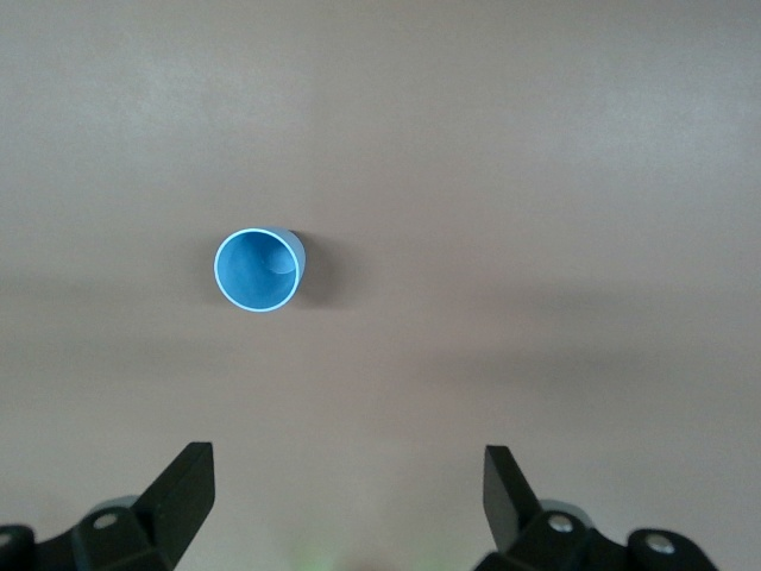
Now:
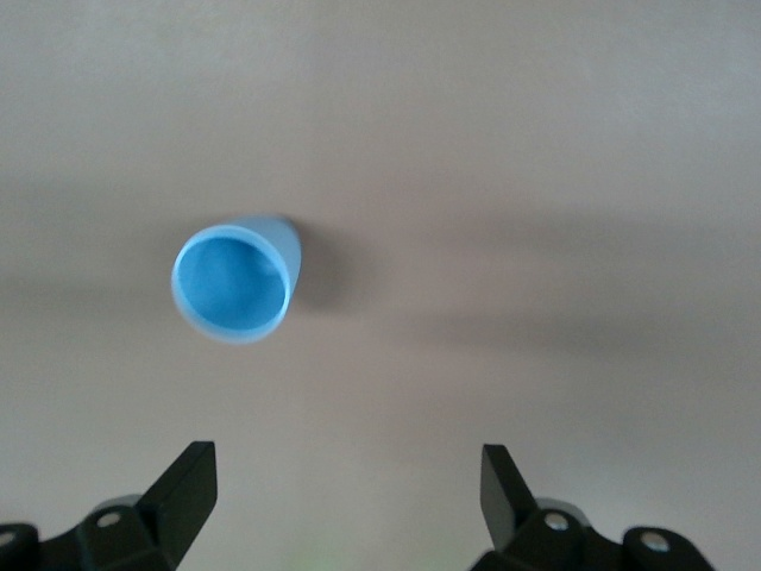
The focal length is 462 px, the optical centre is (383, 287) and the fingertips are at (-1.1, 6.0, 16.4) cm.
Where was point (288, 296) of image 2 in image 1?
[296, 283]
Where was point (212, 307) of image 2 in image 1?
[237, 288]
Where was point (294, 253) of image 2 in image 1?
[300, 252]
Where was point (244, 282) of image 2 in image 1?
[260, 276]
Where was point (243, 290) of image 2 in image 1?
[259, 282]
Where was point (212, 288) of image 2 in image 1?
[237, 276]
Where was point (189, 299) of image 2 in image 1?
[221, 280]
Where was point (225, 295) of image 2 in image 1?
[246, 283]
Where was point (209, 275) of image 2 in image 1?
[235, 266]
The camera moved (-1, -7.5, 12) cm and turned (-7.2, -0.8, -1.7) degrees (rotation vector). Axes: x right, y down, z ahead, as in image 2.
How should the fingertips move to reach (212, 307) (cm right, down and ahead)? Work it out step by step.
Same point in image 1: (237, 288)
Lens distortion: small
Without the rotation = (237, 288) rotated by (7.2, 0.8, 1.7) degrees = (244, 226)
Disparity in y = 226 − 307 = -81 px
Pixels from centre = 226 − 287 = -61 px
Depth = (focal length × move down − pixels from centre × move ahead) / disparity = (462 × (-7.5) − (-61) × 12) / (-81) = (-3465 − (-732)) / (-81) = -2733 / (-81) = 33.7 cm
Right of the camera = (x − centre x) × depth / focal length = (212 − 383) × 33.7 / 462 = -12.5 cm
Down from the camera = (y − centre y) × depth / focal length = (307 − 287) × 33.7 / 462 = 1.5 cm
Offset = (right, down, depth) − fingertips = (-12.5, 1.5, 33.7) − (-1.1, 6.0, 16.4) = (-11.4, -4.5, 17.3) cm
Between the fingers? no
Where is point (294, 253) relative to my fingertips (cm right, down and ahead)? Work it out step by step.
Same point in image 1: (300, 252)
Lens distortion: small
Without the rotation = (300, 252) rotated by (7.2, 0.8, 1.7) degrees = (307, 190)
Disparity in y = 190 − 253 = -63 px
Pixels from centre = 190 − 287 = -97 px
Depth = (focal length × move down − pixels from centre × move ahead) / disparity = (462 × (-7.5) − (-97) × 12) / (-63) = (-3465 − (-1164)) / (-63) = -2301 / (-63) = 36.5 cm
Right of the camera = (x − centre x) × depth / focal length = (294 − 383) × 36.5 / 462 = -7.0 cm
Down from the camera = (y − centre y) × depth / focal length = (253 − 287) × 36.5 / 462 = -2.7 cm
Offset = (right, down, depth) − fingertips = (-7.0, -2.7, 36.5) − (-1.1, 6.0, 16.4) = (-5.9, -8.7, 20.1) cm
Between the fingers? no
